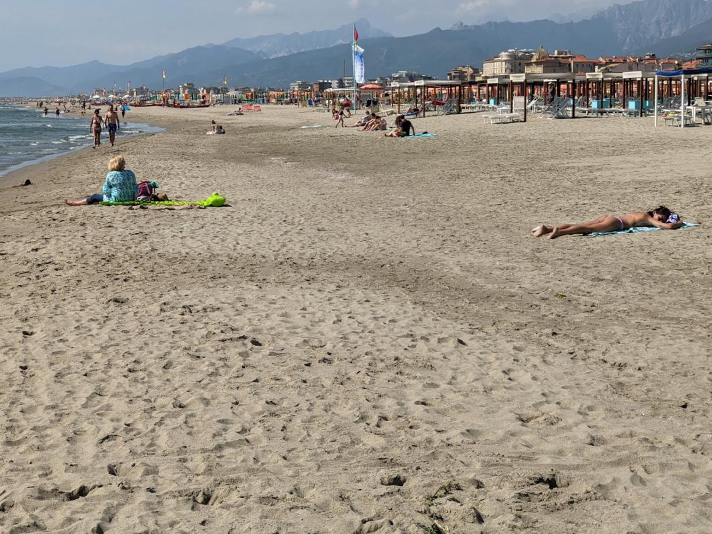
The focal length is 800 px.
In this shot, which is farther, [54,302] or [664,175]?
[664,175]

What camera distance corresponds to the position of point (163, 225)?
31.0 ft

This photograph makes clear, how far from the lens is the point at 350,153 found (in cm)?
1963

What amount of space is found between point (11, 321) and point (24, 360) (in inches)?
37.6

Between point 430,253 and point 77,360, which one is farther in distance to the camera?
point 430,253

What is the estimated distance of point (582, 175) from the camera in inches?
517

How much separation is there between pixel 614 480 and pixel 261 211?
24.8 feet

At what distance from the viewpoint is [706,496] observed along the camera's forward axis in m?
3.17

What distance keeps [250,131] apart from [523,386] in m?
33.1

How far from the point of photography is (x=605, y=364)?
4.74m

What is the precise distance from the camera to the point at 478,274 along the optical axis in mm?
6946

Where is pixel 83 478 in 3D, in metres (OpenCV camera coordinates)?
(-1.14, 0.88, 3.31)

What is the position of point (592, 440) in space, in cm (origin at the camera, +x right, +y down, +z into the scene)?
(109, 80, 371)

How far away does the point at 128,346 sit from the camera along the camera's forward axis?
5.03m

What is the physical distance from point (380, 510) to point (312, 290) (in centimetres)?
342

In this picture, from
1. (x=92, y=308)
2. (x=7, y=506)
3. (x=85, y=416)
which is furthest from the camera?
(x=92, y=308)

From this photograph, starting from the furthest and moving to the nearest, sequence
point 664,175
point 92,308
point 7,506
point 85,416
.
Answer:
point 664,175, point 92,308, point 85,416, point 7,506

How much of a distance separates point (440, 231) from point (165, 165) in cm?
1031

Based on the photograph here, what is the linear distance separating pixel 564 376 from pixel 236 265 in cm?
364

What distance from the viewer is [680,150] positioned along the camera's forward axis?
16.0 m

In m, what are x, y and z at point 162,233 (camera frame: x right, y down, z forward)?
(-2.16, -0.37, 8.91)

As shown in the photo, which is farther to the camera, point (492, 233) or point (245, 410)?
point (492, 233)

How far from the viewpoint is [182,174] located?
51.0 feet
